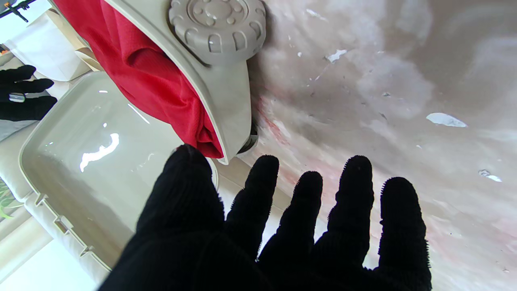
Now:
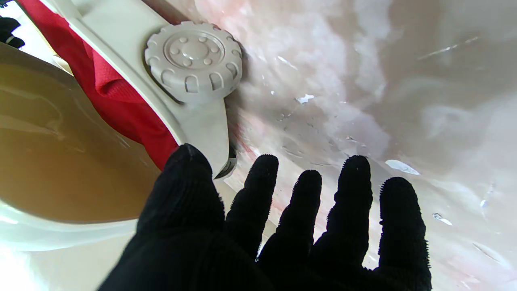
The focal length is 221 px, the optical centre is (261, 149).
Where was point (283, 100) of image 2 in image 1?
[311, 61]
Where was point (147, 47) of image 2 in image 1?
[170, 6]
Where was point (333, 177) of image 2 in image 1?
[364, 142]
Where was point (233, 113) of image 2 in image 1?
[256, 85]
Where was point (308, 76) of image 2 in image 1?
[341, 27]
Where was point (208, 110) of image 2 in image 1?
[234, 76]
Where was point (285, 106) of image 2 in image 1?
[313, 68]
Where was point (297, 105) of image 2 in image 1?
[326, 64]
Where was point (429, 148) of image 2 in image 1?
[481, 93]
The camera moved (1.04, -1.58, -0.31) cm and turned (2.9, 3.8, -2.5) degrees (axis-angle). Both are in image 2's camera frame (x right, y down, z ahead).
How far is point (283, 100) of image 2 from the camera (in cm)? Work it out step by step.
Match in image 1: (311, 61)
Lens distortion: small
With the camera's turn undone = (311, 61) rotated by (-2.9, -3.8, 2.5) degrees = (298, 77)
Shift in y = 77 − 100 = -23 px
Pixels from centre = 77 − 149 = -72 px
Depth = (focal length × move down − pixels from centre × move ahead) ÷ shift = (221 × (-1.58) − (-72) × (-0.31)) ÷ (-23) = (-349.18 − 22.32) ÷ (-23) = -371.5 ÷ (-23) = 16.2 cm
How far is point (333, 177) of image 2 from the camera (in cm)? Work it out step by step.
Match in image 1: (364, 142)
Lens distortion: small
With the camera's turn undone = (364, 142) rotated by (-2.9, -3.8, 2.5) degrees = (347, 157)
Shift in y = 157 − 177 = -20 px
Pixels from centre = 157 − 149 = 8 px
Depth = (focal length × move down − pixels from centre × move ahead) ÷ shift = (221 × (-1.58) − 8 × (-0.31)) ÷ (-20) = (-349.18 − (-2.48)) ÷ (-20) = -346.7 ÷ (-20) = 17.3 cm
